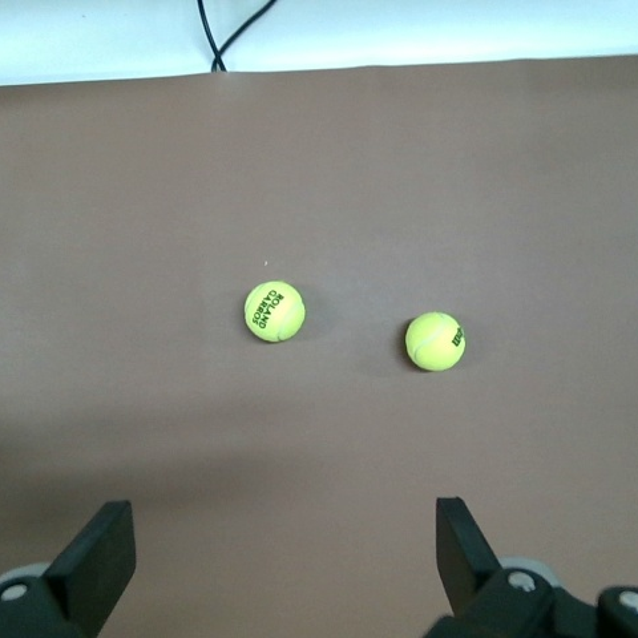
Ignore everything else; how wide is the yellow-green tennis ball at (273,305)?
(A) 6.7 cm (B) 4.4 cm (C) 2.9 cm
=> (A) 6.7 cm
